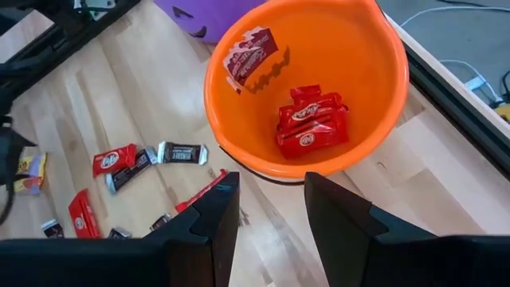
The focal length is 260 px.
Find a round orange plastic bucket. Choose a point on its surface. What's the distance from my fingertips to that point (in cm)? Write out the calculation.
Where the fingertips would meet: at (279, 186), depth ≈ 10.9 cm
Round orange plastic bucket: at (328, 40), depth ≈ 26.1 cm
Forward = object depth - fingertip depth = 26.1 - 10.9 = 15.2 cm
Right of the fingertips ≈ 6.5 cm
Down from the fingertips ≈ -12.1 cm
Total distance = sqrt(forward^2 + right^2 + down^2) = sqrt(15.2^2 + 6.5^2 + (-12.1)^2) = 20.5 cm
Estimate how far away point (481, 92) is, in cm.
104.2
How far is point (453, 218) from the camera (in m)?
0.272
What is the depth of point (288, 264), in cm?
30.5
